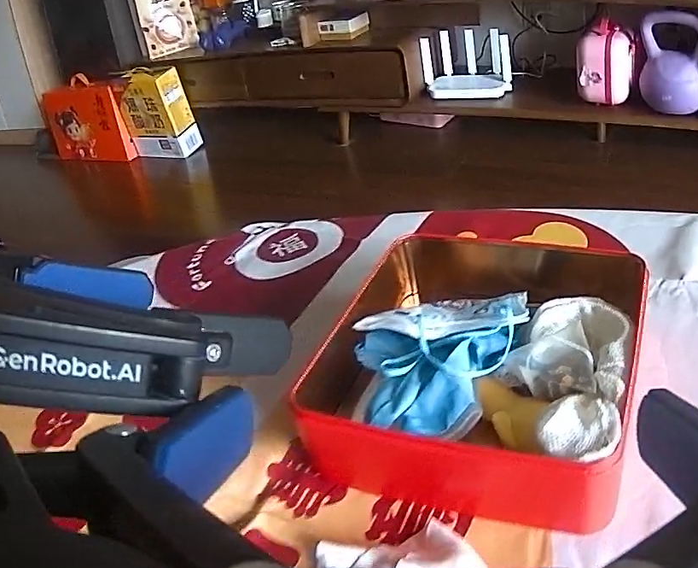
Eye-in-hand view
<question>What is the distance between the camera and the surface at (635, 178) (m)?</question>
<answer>Its depth is about 1.50 meters.</answer>
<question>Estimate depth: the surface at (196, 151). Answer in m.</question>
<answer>Maybe 2.21 meters.</answer>
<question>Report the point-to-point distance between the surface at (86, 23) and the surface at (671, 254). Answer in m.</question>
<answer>roughly 2.36 meters</answer>
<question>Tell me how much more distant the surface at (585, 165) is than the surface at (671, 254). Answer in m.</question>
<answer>1.13 meters.</answer>
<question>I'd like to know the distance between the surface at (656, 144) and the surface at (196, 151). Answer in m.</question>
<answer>1.54 meters</answer>
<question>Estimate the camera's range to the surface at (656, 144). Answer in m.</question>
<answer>Roughly 1.61 meters.</answer>
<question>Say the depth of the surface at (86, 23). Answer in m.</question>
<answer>Somewhere near 2.18 meters.</answer>
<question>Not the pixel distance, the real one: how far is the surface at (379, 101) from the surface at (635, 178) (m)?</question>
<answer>Straight line: 0.76 meters.</answer>
